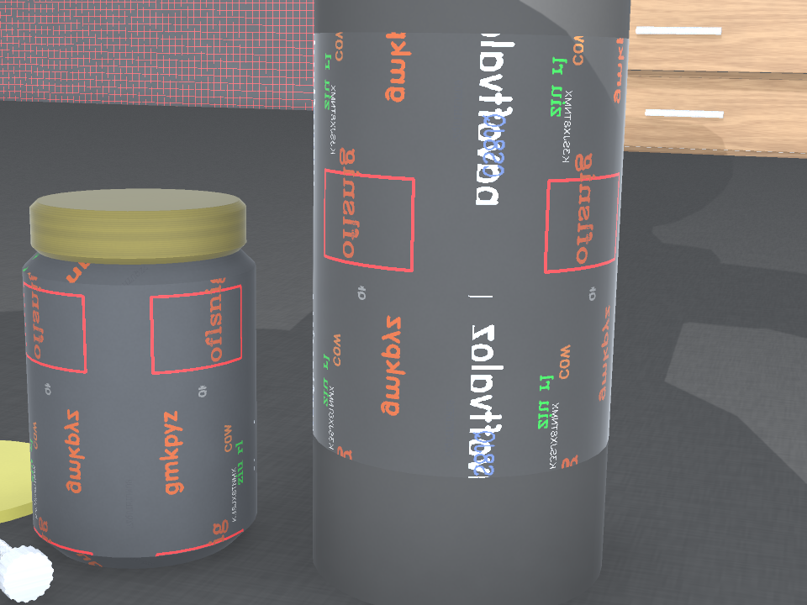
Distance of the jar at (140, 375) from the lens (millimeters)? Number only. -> 346
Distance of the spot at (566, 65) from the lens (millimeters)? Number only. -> 312
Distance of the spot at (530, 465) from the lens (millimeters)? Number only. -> 330
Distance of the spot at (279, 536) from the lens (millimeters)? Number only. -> 389
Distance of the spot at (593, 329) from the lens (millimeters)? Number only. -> 336
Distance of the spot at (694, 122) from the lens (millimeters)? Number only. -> 2055
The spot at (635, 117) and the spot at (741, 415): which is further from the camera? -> spot at (635, 117)
